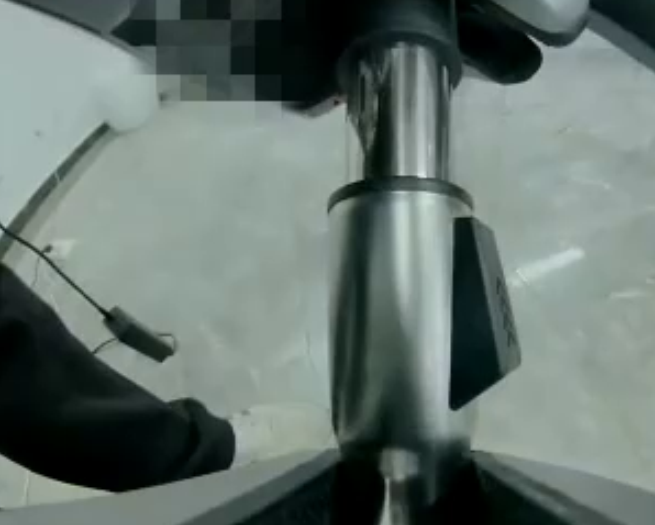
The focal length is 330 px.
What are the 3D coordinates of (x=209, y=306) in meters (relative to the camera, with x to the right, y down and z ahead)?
(-0.261, 0.094, 0.737)

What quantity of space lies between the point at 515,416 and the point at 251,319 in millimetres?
514

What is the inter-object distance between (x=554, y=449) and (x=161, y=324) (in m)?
0.82

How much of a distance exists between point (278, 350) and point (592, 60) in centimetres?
224.6

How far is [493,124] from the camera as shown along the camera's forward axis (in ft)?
3.47

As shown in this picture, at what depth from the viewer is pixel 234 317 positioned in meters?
0.69

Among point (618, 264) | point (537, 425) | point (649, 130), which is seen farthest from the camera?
point (649, 130)

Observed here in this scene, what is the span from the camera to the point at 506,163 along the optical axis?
85.7 centimetres

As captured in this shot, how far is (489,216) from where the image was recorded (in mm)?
725

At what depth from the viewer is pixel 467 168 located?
0.90 m

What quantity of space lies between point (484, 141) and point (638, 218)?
0.55 metres

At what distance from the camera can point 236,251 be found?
0.84 m

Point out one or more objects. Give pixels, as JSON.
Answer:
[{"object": "wand", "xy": [396, 315]}]

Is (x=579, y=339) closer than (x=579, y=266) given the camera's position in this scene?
Yes

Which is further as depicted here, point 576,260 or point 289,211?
point 289,211

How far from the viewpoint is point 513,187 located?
77.5 cm

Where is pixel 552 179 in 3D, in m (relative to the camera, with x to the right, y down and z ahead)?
(0.593, -0.240, 0.754)

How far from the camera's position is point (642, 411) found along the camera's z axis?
33.4 centimetres
